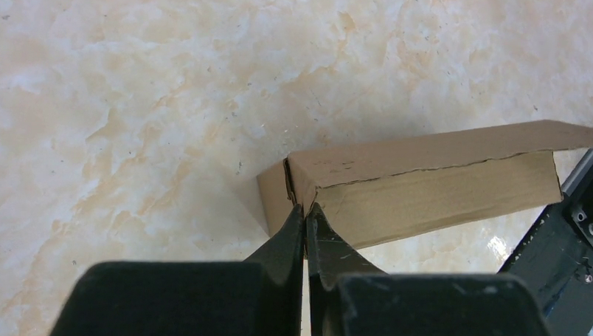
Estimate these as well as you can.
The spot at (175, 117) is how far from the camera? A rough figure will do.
9 in

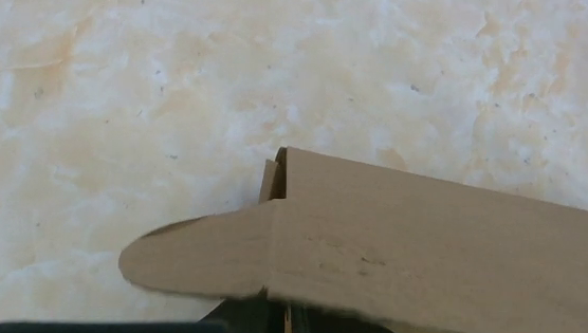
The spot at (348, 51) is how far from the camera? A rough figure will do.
12 in

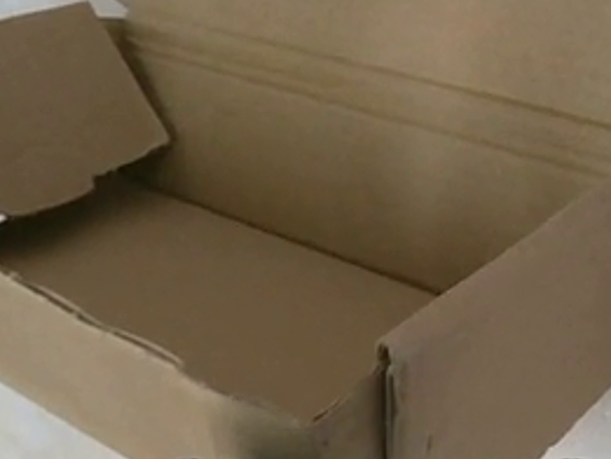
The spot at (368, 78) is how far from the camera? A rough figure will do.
10 in

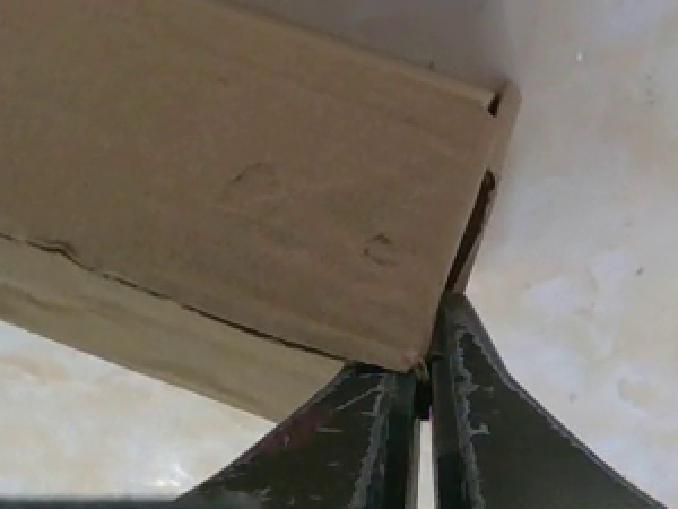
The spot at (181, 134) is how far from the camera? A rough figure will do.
5 in

